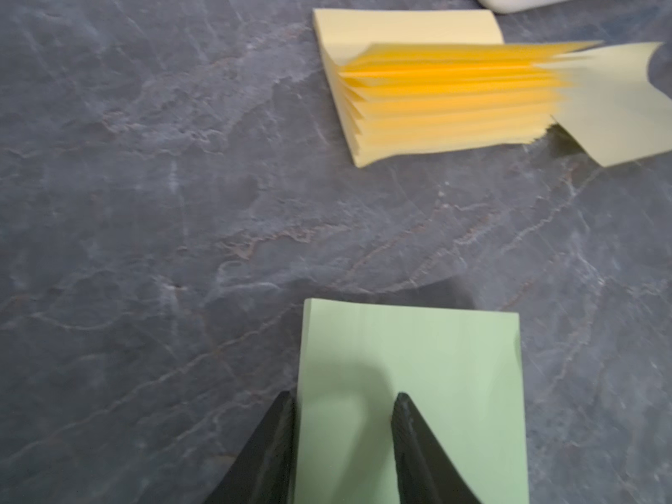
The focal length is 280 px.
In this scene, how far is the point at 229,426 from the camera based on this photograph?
3.51 inches

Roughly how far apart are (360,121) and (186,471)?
0.421 ft

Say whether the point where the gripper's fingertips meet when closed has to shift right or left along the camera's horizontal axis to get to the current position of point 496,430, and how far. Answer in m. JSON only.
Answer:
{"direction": "right", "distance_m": 0.054}

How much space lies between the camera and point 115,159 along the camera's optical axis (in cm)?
10.0

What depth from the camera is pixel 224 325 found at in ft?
0.31

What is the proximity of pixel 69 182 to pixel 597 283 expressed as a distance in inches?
8.51

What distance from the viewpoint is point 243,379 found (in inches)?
3.66

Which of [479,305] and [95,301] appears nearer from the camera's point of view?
[95,301]

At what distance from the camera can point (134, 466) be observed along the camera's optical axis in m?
0.08

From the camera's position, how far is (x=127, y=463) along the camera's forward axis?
83mm

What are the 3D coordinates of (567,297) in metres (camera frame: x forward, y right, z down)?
(0.124, 0.102, 0.019)

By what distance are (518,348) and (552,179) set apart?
0.08m

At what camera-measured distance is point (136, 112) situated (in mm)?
104

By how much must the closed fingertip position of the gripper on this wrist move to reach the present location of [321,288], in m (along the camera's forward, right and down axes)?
(0.008, -0.006, -0.037)

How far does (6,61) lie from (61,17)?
0.03 meters

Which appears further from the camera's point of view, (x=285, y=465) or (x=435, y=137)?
(x=435, y=137)

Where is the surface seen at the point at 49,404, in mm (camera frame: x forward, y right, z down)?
(83, -83, 41)

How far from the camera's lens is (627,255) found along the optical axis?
13.5 cm

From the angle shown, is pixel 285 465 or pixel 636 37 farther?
pixel 636 37

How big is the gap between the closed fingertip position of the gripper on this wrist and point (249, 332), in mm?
39

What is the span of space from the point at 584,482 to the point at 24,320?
0.20 m

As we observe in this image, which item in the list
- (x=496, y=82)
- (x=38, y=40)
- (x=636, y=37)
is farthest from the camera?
(x=636, y=37)

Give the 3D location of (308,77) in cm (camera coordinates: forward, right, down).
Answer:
(12.1, -1.2, -7.1)

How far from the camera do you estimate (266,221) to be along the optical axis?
0.346 ft

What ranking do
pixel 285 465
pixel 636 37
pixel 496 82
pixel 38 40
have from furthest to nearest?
1. pixel 636 37
2. pixel 496 82
3. pixel 38 40
4. pixel 285 465

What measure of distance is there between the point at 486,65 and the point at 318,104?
0.08 meters

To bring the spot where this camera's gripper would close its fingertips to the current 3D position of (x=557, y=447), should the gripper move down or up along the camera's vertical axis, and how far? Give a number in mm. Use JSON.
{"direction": "down", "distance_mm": 22}
